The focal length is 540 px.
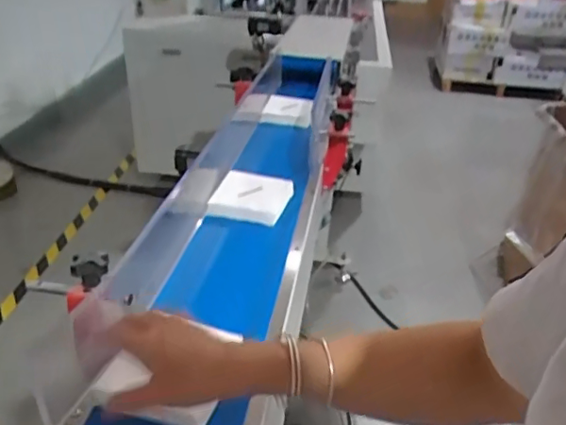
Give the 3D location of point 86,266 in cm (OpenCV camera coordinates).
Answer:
(-21.7, 6.0, 59.2)

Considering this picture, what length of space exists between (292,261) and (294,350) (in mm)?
377

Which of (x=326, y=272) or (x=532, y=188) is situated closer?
(x=532, y=188)

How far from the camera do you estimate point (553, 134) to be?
1.760 meters

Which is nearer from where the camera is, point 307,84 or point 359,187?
point 307,84

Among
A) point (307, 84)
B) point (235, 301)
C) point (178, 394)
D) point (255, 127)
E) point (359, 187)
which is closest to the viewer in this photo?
point (178, 394)

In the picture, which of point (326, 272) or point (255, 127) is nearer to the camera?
point (255, 127)

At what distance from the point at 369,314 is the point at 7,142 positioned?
1793 mm

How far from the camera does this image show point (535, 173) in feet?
5.987

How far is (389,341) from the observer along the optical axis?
0.444m

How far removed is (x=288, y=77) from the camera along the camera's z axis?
1459 mm

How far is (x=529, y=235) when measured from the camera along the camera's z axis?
1780 millimetres

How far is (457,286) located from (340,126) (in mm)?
1286

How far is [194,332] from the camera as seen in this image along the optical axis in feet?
1.635

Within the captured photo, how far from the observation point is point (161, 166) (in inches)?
106.07

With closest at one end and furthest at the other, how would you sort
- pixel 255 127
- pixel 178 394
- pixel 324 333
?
pixel 178 394 < pixel 255 127 < pixel 324 333

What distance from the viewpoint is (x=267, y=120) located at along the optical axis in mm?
1241

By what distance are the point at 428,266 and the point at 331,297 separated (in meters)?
0.395

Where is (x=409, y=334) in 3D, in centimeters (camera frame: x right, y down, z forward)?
(10.5, 10.2, 44.6)

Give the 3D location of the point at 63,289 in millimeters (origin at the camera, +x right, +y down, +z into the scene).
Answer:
(-257, 90, 628)

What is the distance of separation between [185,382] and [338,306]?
1739 millimetres

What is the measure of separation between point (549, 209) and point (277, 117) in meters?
1.034

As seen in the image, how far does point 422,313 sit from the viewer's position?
2090 millimetres
